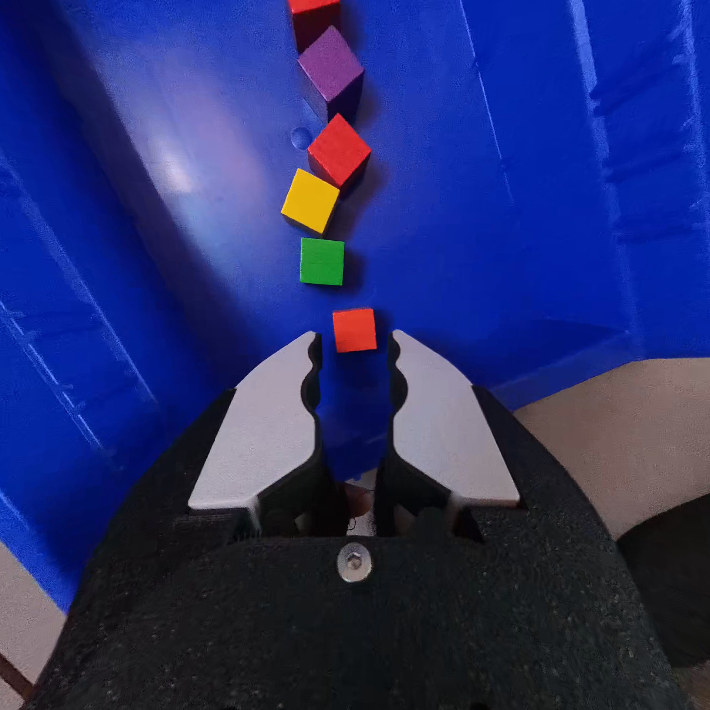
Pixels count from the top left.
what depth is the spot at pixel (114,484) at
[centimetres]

9.2 cm.

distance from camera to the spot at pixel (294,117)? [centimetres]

14.0 cm.

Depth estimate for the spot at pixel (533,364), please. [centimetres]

13.2 cm.

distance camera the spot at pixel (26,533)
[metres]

0.070 m.

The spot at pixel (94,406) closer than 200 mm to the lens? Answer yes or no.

Yes.

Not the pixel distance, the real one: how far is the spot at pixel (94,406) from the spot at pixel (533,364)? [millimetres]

167 mm.

